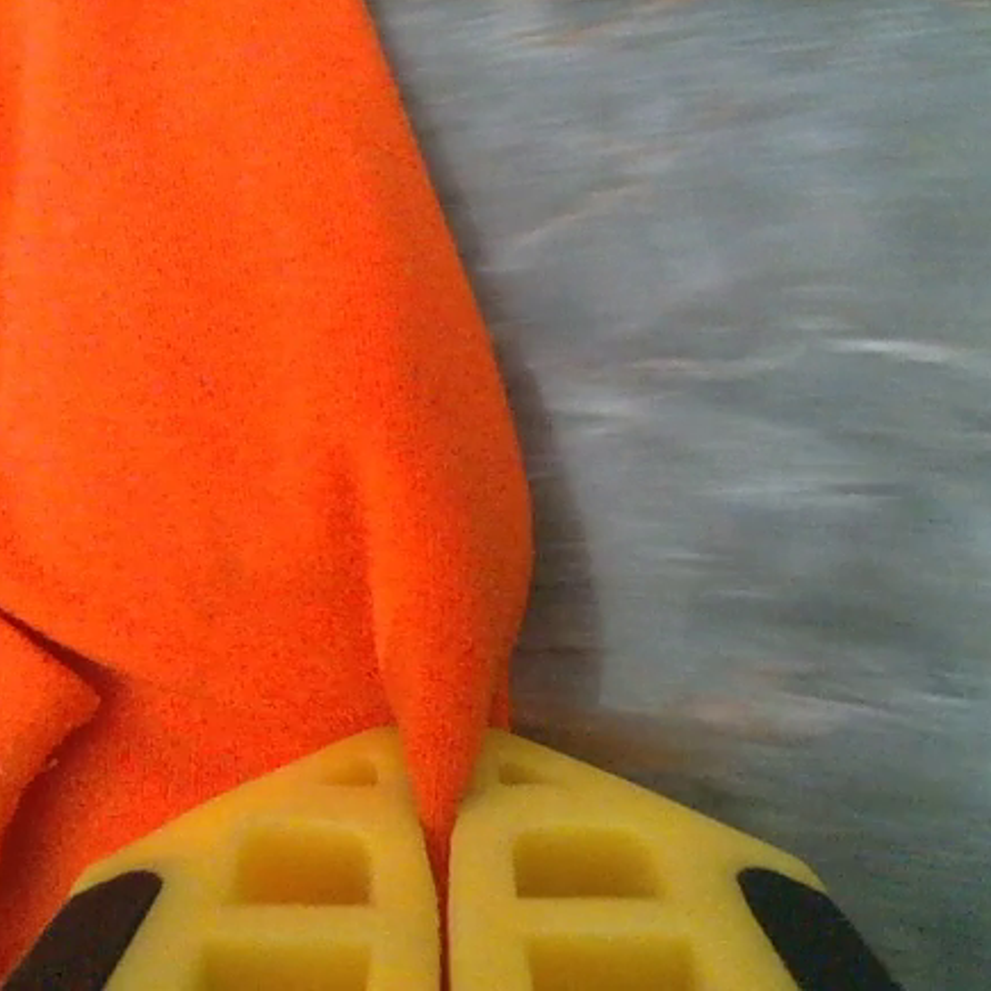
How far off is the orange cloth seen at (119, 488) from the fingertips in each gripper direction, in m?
left 0.041 m, up 0.018 m and forward 0.028 m
